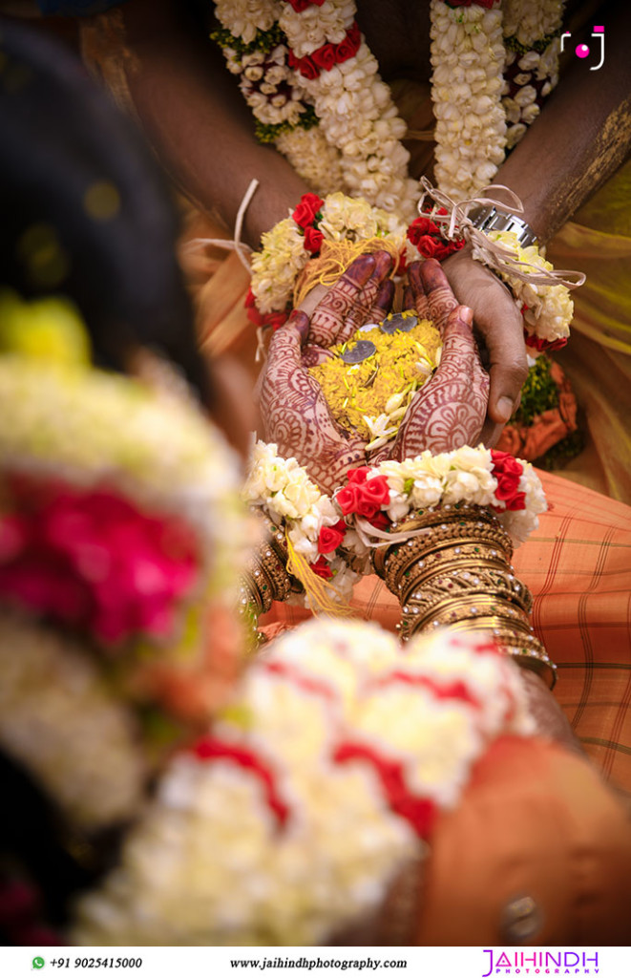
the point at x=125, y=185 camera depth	0.373 m
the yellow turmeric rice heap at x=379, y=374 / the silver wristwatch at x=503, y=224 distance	0.163 m
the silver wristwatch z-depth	0.761 m
